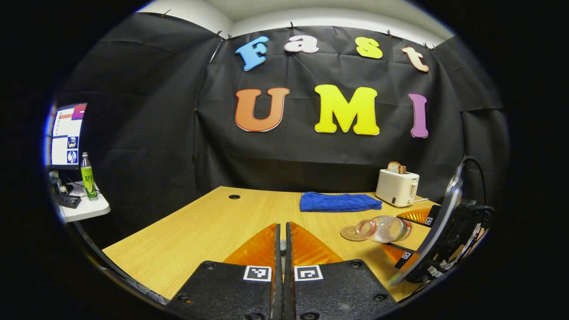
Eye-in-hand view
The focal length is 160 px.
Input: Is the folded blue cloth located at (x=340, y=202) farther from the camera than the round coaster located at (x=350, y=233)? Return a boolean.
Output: true
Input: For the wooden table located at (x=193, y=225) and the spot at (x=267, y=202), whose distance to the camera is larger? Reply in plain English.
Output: Farther: the spot at (x=267, y=202)
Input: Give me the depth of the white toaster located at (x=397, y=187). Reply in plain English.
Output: Close to 0.506 meters.
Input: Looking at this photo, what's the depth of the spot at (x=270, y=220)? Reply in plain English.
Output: Looks like 0.450 meters.
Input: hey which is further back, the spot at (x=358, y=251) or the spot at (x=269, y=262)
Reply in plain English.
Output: That would be the spot at (x=358, y=251).
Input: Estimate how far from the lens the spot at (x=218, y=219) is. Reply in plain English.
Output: Looks like 0.413 meters.
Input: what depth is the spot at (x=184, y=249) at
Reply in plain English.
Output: 0.233 meters.
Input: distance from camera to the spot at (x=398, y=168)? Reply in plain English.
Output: About 0.560 meters from the camera.
